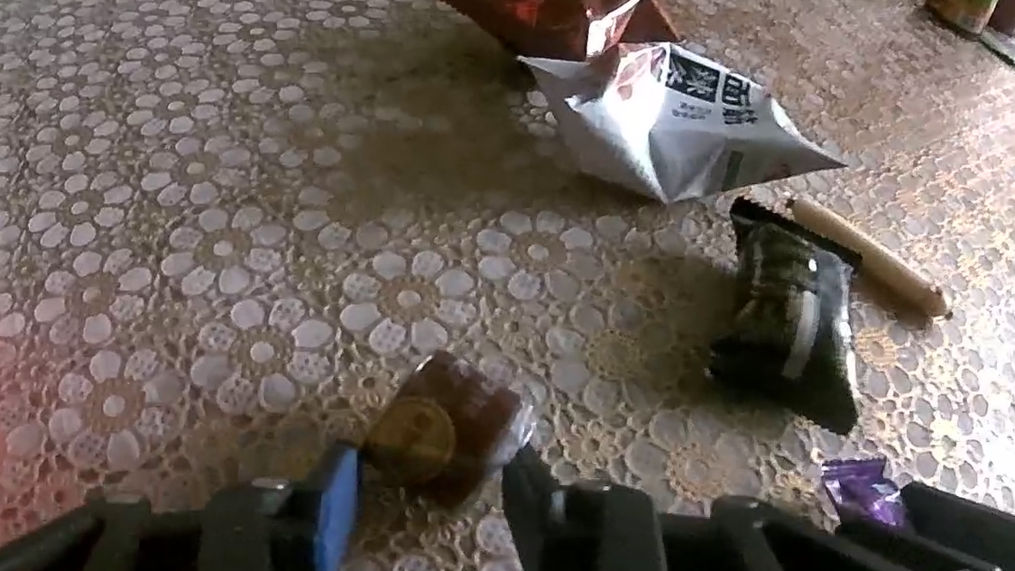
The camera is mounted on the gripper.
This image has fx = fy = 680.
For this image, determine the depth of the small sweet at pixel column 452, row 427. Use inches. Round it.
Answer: around 6 inches
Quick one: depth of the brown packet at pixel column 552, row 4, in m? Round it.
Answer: around 0.26 metres
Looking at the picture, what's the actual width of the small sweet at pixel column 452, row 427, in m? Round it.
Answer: around 0.03 metres
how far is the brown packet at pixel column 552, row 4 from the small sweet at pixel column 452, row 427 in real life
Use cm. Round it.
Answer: around 19 centimetres
